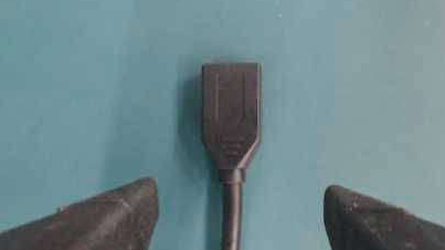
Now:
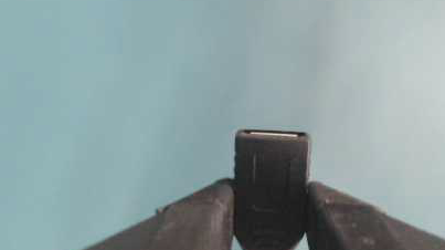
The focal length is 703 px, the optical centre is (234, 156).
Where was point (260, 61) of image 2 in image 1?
out of view
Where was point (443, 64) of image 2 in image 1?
out of view
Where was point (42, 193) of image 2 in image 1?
out of view
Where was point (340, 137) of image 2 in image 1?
out of view
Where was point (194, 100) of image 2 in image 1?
out of view
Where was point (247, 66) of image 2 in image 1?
out of view
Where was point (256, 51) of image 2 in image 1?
out of view
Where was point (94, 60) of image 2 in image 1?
out of view
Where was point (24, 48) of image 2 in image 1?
out of view
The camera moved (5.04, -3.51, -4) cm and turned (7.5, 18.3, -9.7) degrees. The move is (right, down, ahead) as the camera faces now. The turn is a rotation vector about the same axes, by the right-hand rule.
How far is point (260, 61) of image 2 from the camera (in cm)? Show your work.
In image 1: out of view, so can't triangulate
Depth by eye ≈ 33.3 cm
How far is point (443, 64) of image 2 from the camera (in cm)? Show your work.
In image 1: out of view, so can't triangulate
Depth by eye ≈ 38.2 cm
